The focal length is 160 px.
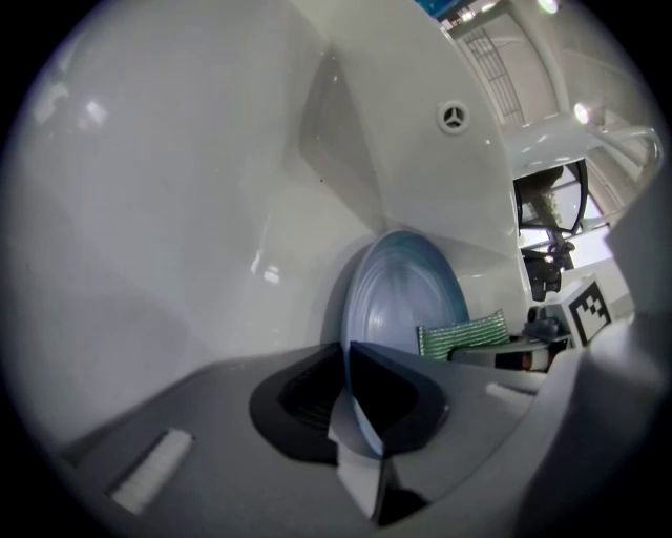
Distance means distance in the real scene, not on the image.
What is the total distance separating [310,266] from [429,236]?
16.1cm

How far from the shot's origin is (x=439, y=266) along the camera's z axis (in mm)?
205

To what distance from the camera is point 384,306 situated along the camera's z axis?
0.494 feet

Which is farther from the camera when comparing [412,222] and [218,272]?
[412,222]

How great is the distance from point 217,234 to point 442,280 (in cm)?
26.1

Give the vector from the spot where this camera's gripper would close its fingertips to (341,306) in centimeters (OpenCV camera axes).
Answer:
(-0.6, -2.2, 1.6)

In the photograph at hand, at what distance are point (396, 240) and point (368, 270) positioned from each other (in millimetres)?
50

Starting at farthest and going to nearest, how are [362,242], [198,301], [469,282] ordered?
1. [469,282]
2. [362,242]
3. [198,301]

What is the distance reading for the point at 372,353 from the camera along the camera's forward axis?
9.0 centimetres

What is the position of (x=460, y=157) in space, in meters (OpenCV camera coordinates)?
(0.104, -0.095, 0.098)

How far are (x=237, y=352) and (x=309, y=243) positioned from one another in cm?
7.8

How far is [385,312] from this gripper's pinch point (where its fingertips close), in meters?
0.057

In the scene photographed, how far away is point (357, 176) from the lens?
0.123 m

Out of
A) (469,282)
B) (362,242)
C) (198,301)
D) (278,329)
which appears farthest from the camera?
(469,282)

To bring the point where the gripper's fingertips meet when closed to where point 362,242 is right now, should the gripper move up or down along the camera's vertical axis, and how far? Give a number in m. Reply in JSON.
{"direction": "up", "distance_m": 0.078}

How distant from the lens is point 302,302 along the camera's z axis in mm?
97

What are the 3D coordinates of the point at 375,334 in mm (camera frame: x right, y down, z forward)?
(34, 62, 137)

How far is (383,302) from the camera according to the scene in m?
0.151

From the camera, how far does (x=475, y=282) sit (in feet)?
0.772

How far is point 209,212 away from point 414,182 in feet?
0.521

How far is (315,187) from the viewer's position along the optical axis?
0.112m

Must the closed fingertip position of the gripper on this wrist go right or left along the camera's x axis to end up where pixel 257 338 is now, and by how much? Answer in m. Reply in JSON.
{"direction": "left", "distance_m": 0.052}

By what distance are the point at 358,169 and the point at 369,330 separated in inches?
5.52

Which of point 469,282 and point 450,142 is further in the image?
point 469,282

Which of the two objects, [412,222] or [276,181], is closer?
[276,181]

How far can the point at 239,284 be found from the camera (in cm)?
7.4

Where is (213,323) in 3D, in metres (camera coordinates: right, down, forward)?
(-0.060, 0.027, 0.062)
